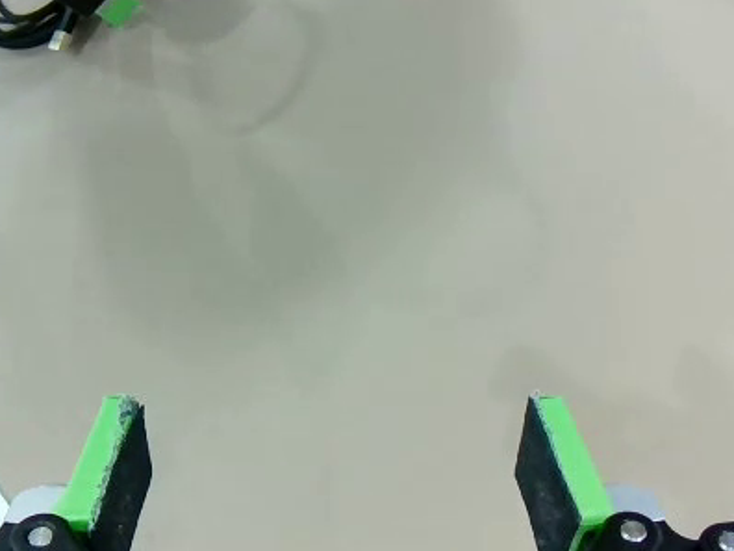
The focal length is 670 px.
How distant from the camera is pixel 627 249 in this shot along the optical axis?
31.1 cm

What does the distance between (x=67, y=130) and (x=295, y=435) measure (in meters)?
0.22

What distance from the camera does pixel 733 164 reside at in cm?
30.8

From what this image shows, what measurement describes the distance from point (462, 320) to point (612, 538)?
8.97 inches

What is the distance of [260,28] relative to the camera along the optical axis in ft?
1.18

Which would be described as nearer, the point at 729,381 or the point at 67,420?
the point at 729,381

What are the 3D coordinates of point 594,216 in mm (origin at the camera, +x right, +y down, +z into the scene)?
(111, -28, 316)

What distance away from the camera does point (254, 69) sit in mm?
355

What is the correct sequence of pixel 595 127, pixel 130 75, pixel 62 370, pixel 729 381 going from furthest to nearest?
pixel 130 75 → pixel 62 370 → pixel 595 127 → pixel 729 381

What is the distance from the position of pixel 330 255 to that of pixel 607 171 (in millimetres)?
144

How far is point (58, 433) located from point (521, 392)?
0.25 meters

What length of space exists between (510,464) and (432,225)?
0.396 ft

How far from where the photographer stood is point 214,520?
31.9 centimetres

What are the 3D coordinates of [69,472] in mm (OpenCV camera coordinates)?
(-159, 108, 329)

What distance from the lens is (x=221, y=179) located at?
0.35 m

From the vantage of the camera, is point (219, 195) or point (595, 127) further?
point (219, 195)

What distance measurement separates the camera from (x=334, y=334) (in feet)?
1.07

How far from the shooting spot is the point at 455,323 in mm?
318

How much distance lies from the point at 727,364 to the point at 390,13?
0.25 metres

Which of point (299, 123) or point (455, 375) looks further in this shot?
point (299, 123)

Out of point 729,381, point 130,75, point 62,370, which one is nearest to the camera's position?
point 729,381

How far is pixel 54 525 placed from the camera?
8.8cm

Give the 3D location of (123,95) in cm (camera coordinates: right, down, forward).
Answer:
(-14.2, -10.5, 36.6)
